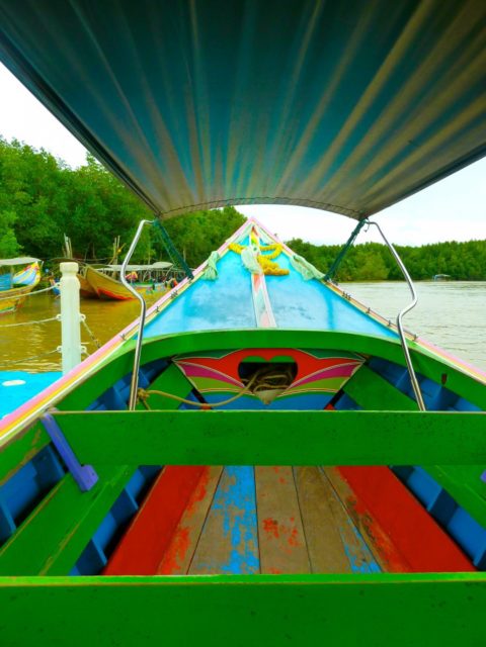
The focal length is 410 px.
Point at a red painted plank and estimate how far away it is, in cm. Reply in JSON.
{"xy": [405, 521], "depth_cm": 144.1}
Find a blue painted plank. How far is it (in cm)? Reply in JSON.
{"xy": [230, 528], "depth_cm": 154.6}
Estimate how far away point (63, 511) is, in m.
1.023
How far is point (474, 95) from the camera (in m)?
1.185
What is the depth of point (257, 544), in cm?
147.4
